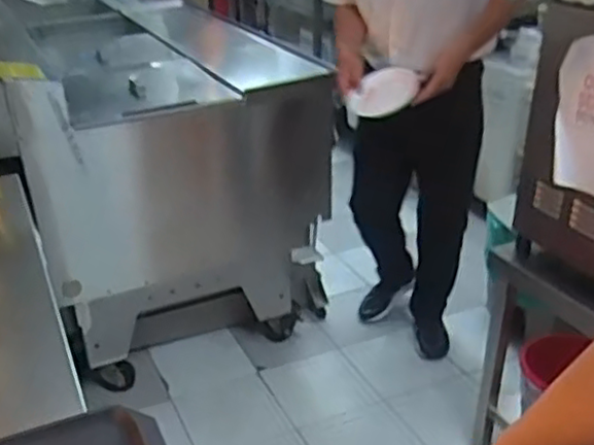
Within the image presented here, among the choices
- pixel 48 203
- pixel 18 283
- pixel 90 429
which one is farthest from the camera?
pixel 48 203

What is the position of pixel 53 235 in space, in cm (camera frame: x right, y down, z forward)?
(-67.4, 3.6, 191.0)

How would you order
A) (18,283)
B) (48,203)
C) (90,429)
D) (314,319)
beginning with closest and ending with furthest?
(90,429) → (18,283) → (48,203) → (314,319)

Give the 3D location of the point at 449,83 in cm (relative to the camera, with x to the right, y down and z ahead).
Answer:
(38.2, -34.7, 184.4)

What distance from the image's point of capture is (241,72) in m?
2.733

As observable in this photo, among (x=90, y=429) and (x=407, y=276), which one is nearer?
(x=90, y=429)

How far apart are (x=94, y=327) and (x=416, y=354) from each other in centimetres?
105.6

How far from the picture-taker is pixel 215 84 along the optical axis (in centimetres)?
216.1

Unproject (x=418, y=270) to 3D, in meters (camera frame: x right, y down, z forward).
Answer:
(0.448, 0.181, 2.642)

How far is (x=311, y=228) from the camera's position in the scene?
7.911 feet

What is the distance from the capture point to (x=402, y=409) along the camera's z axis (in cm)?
215.5

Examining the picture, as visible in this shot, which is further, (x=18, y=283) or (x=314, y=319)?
(x=314, y=319)

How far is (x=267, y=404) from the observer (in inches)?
85.37

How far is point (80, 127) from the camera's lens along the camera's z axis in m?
1.803

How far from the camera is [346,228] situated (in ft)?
9.015

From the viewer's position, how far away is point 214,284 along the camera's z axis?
2.245 metres

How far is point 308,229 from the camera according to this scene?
2.400 metres

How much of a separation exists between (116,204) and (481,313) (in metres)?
1.460

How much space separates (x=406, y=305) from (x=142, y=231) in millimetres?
1030

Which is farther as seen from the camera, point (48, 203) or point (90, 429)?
point (48, 203)

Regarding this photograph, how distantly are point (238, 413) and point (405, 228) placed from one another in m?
0.913

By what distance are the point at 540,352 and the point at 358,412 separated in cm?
65.0

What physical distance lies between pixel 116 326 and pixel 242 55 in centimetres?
113.8
